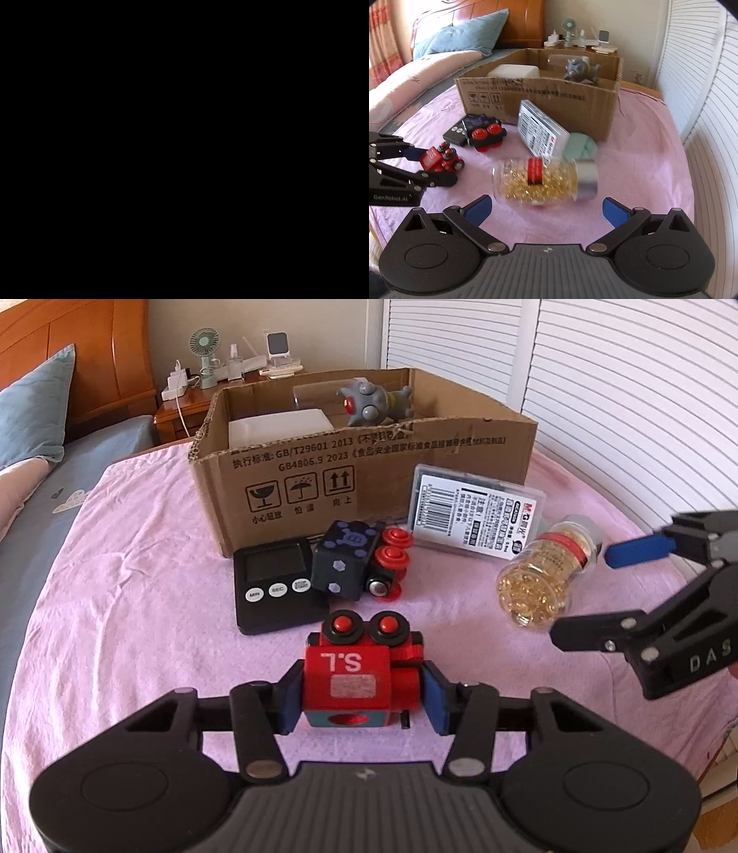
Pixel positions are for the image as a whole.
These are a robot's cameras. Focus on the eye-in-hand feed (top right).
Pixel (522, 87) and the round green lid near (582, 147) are 0.107 meters apart.
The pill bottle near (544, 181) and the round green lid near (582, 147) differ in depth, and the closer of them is the pill bottle.
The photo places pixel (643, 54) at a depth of 0.942 meters.
